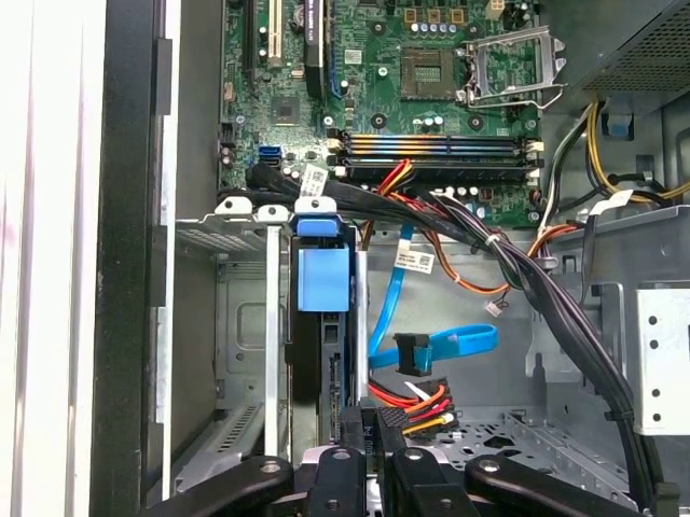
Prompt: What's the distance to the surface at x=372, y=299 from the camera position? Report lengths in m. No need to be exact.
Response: About 0.33 m from the camera.

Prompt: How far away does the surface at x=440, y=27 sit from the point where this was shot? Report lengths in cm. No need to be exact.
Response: Roughly 33 cm from the viewpoint.

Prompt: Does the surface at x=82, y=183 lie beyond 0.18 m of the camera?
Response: yes

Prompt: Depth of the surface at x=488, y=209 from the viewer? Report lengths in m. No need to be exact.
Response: Its depth is about 0.32 m.

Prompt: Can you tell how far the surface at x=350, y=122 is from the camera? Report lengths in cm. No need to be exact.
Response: About 32 cm.

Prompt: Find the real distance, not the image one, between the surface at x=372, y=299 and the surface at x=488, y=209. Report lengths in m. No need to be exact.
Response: 0.11 m

